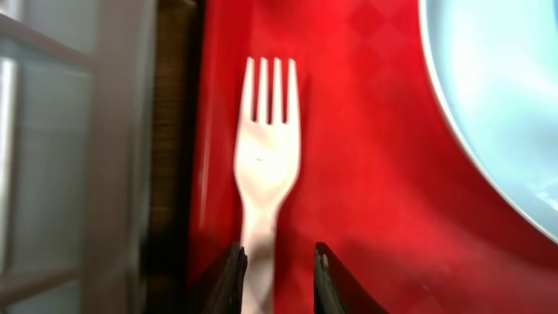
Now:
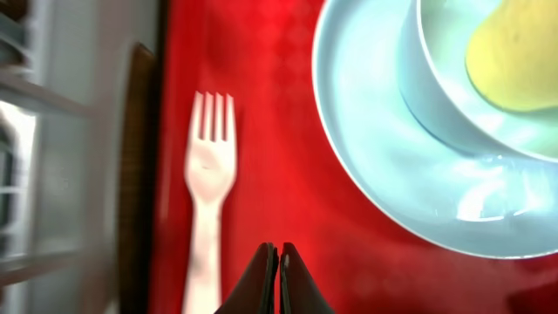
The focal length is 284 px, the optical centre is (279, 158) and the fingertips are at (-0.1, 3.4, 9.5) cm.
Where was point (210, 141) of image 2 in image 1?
[266, 124]
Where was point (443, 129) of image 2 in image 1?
out of view
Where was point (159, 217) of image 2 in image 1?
[198, 221]
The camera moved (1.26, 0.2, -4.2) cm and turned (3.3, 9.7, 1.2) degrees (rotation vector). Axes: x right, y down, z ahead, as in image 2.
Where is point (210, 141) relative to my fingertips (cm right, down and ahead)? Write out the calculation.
Same point in image 1: (266, 124)
Lens distortion: small
Corrected for the turn = (266, 124) rotated by (-3.3, -9.7, -1.2) degrees = (217, 141)
Shift in x = 217 − 210 = 7 px, too small to triangulate
Depth ≈ 15.6 cm
Right of the camera = (x − centre x) × depth ÷ focal length = (210 − 279) × 15.6 ÷ 284 = -3.8 cm
Down from the camera = (y − centre y) × depth ÷ focal length = (141 − 158) × 15.6 ÷ 284 = -0.9 cm
Offset = (right, down, depth) − fingertips = (-3.8, -0.9, 15.6) − (-0.1, 3.4, 9.5) = (-3.7, -4.3, 6.1) cm
Is that point where the fingertips would close? no
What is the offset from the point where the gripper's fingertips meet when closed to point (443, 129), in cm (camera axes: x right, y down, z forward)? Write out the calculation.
Same point in image 1: out of view, so can't triangulate
Depth ≈ 14.5 cm
Right of the camera = (x − centre x) × depth ÷ focal length = (443 − 279) × 14.5 ÷ 284 = 8.4 cm
Down from the camera = (y − centre y) × depth ÷ focal length = (129 − 158) × 14.5 ÷ 284 = -1.5 cm
Offset = (right, down, depth) − fingertips = (8.4, -1.5, 14.5) − (-0.1, 3.4, 9.5) = (8.5, -4.9, 5.0) cm
Is that point where the fingertips would close? no
